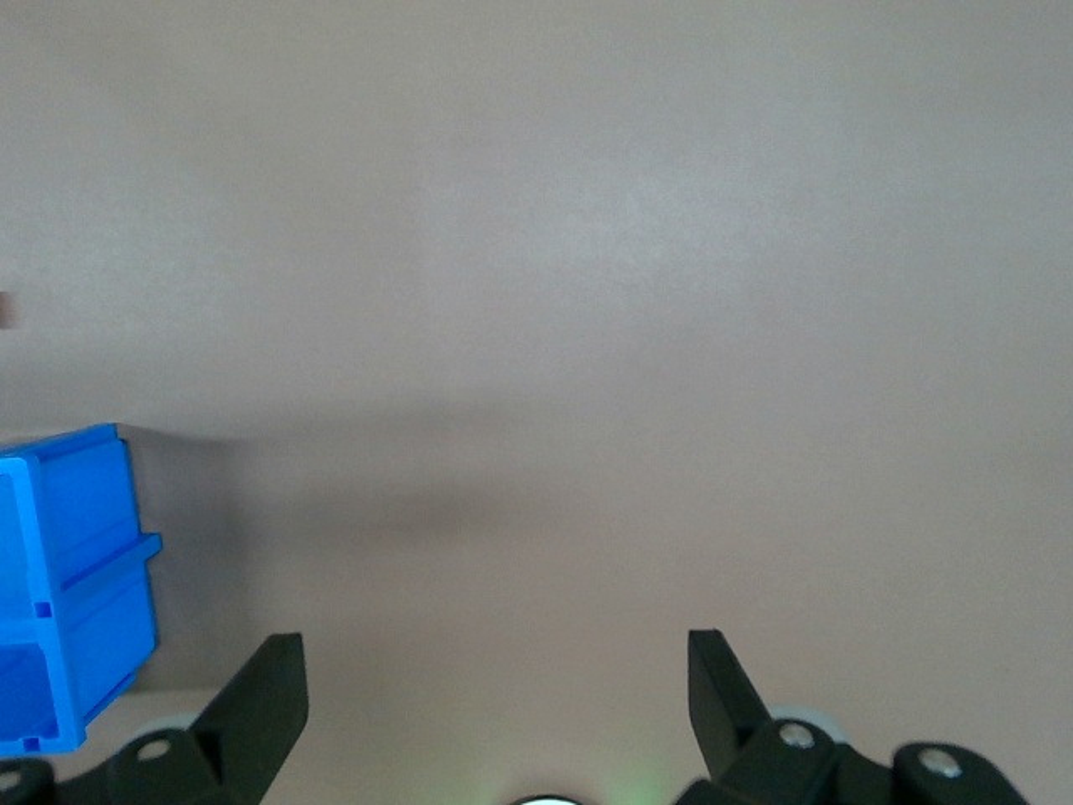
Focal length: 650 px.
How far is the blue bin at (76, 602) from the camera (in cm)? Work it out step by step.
Real size ≈ 26.3 cm
Edges: (80, 431), (80, 745)
Size in the image = 745 - 431 = 314 px
Distance from the camera = focal length × real size / size in the image = 650 × 26.3 / 314 = 54.4 cm
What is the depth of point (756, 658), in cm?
67.7
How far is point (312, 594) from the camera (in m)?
0.67
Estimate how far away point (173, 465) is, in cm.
64.4
